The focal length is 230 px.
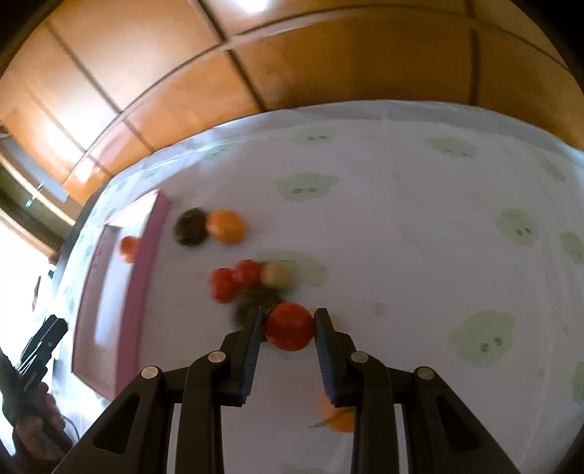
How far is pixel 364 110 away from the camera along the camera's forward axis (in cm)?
26.0

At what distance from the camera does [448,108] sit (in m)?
0.214

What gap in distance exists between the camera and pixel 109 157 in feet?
1.810

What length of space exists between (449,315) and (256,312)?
13.6 cm

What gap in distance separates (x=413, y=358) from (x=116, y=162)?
92.8 centimetres

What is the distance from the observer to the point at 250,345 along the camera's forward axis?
0.288ft

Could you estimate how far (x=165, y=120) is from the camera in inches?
15.80

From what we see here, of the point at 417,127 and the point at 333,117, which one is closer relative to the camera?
the point at 417,127

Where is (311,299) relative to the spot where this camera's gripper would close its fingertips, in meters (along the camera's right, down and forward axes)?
(0.017, -0.001, 0.044)

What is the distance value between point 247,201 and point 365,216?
0.430 ft

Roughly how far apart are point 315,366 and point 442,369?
0.310 feet

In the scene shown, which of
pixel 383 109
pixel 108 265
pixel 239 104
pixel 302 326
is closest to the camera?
pixel 302 326

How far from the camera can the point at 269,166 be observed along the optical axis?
264mm

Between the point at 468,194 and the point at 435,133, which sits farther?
the point at 435,133

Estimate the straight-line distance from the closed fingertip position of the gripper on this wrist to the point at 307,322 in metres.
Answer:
0.018

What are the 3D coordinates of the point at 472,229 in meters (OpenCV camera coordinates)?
(0.162, -0.022, 0.146)

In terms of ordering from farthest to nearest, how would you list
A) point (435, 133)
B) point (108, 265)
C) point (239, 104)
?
point (239, 104)
point (108, 265)
point (435, 133)

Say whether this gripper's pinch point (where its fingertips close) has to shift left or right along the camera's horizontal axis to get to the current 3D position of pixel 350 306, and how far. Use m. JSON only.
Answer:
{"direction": "right", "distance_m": 0.046}

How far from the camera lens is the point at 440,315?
13.2 centimetres

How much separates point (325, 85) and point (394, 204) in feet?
0.819

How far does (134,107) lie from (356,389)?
64.2cm

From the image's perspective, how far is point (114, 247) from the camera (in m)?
0.325

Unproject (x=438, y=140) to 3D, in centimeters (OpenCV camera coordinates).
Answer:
(18.0, -13.6, 19.7)

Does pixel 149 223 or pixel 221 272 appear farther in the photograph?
pixel 149 223

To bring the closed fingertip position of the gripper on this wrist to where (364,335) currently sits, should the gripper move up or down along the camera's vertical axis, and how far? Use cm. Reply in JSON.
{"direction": "down", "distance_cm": 2.1}

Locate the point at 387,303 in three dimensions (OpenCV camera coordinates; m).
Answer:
(0.073, 0.036, 0.151)

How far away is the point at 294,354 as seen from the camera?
157 millimetres
